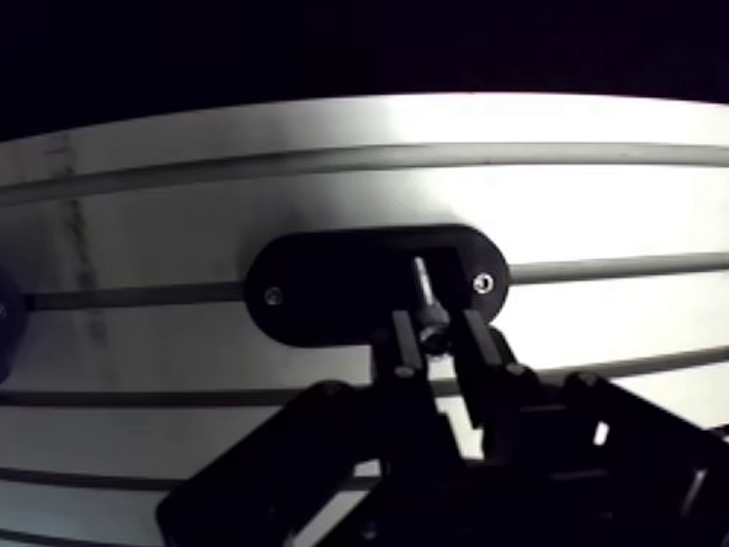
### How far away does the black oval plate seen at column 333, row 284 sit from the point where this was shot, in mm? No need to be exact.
214 mm

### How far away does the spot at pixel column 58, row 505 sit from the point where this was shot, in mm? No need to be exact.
256 mm

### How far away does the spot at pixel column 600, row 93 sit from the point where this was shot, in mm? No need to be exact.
208 mm

